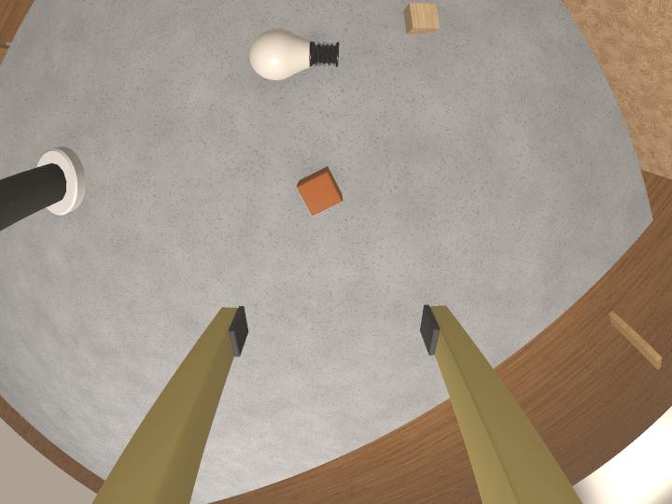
depth of the bulb at <288, 54>
approximately 23.9 centimetres
depth of the point at <452, 125>
approximately 30.8 centimetres
depth of the cube at <319, 190>
approximately 30.1 centimetres
depth of the point at <118, 52>
approximately 26.0 centimetres
depth of the point at <236, 440>
approximately 50.8 centimetres
